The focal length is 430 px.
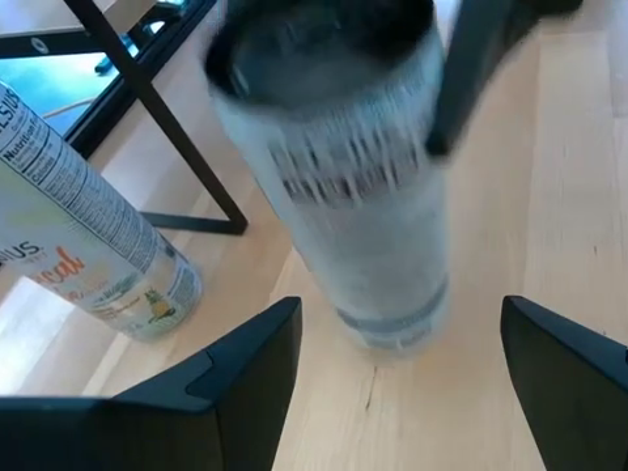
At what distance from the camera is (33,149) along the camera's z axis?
6.90 inches

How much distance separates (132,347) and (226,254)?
0.078 meters

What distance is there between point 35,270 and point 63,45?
3.96 inches

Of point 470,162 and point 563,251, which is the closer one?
point 563,251

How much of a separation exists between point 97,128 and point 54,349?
22.1cm

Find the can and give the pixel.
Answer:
(347, 170)

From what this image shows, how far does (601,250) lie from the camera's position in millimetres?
205

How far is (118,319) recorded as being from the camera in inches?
9.38

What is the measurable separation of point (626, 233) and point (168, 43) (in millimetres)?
478

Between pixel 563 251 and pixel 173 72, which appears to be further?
pixel 173 72

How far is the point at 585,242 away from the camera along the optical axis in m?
0.210

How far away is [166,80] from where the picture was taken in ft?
1.495

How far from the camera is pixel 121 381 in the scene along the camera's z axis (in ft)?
0.824

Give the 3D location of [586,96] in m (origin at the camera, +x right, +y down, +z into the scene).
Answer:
(0.185, -0.095, 0.269)

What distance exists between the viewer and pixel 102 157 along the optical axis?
0.402 metres

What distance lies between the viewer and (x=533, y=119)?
271 mm

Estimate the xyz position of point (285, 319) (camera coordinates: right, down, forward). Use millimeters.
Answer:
(-6, 18, 90)

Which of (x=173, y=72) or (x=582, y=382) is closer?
(x=582, y=382)
